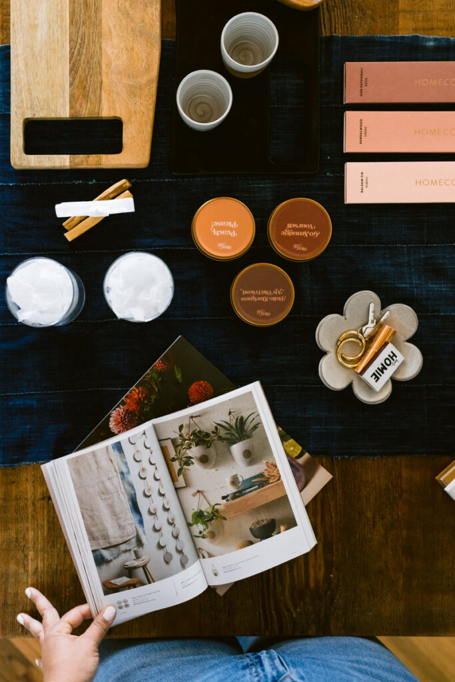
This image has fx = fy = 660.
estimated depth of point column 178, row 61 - 769mm
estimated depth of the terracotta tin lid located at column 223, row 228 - 768mm
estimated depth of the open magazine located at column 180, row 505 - 768mm
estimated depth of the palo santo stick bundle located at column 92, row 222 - 768mm
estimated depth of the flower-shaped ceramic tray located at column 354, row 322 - 773mm
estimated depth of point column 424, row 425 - 786mm
